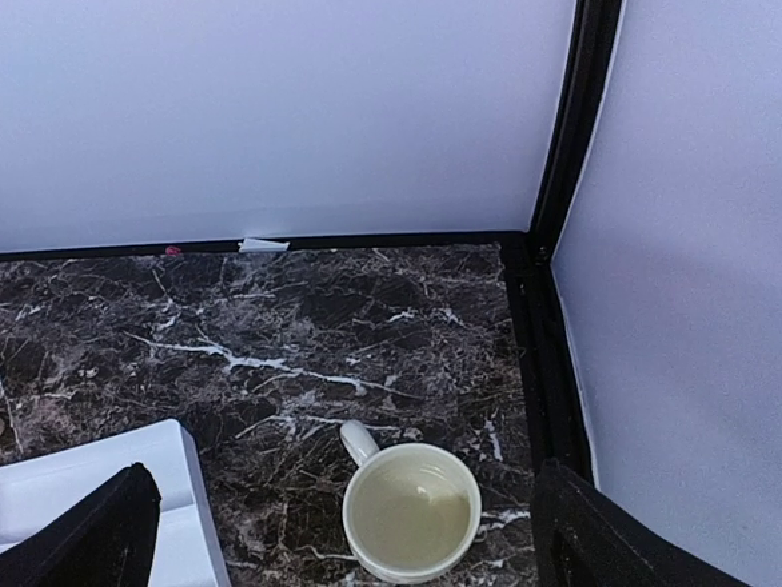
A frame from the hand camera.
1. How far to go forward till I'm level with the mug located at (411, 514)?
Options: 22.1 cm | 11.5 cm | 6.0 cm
11.5 cm
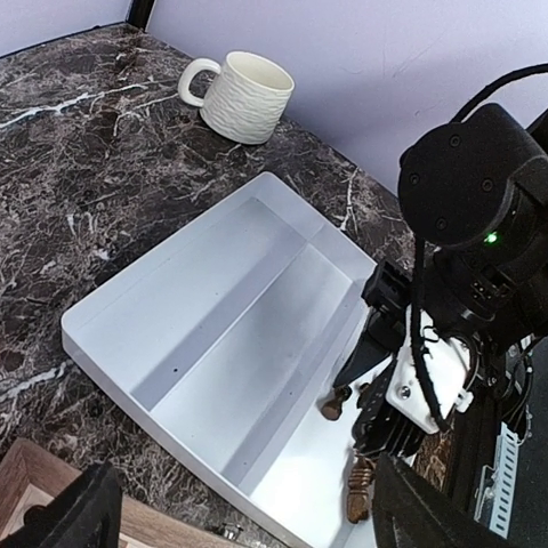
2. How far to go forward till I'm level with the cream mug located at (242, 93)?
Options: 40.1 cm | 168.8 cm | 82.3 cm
40.1 cm
